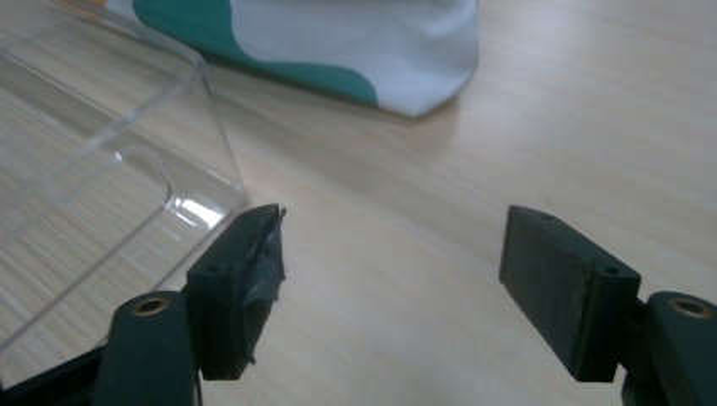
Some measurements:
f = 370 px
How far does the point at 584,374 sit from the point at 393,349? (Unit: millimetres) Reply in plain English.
distance from the point at 393,349 to the point at 584,374 is roughly 93 mm
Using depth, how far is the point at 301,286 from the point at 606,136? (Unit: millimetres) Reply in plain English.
A string stretched from the point at 301,286 to the point at 606,136 would measure 208 mm.
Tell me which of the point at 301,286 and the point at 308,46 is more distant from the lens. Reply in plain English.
Between the point at 301,286 and the point at 308,46, the greater distance from the camera belongs to the point at 308,46.
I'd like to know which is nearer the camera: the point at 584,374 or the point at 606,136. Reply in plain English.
Of the two, the point at 584,374 and the point at 606,136, the one nearest the camera is the point at 584,374.
